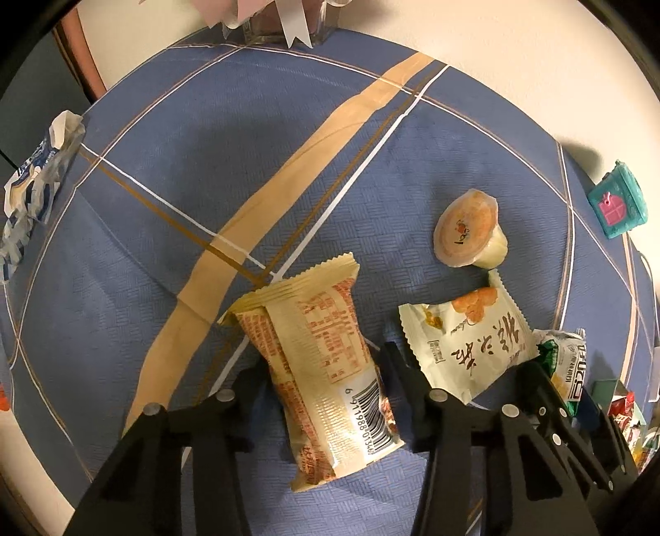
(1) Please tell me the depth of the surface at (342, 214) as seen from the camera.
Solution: Approximately 0.145 m.
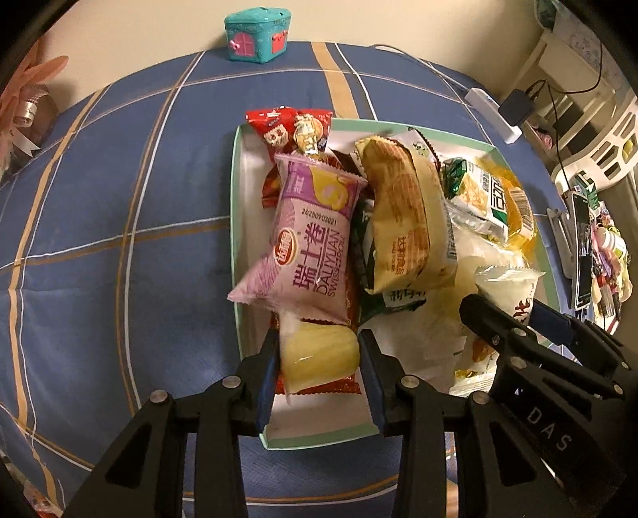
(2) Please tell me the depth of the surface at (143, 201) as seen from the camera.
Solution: Approximately 0.170 m.
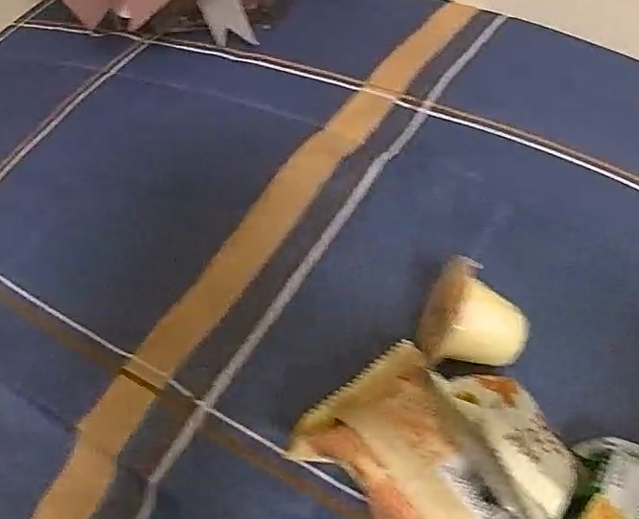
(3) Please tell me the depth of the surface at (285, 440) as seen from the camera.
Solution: Approximately 0.234 m.
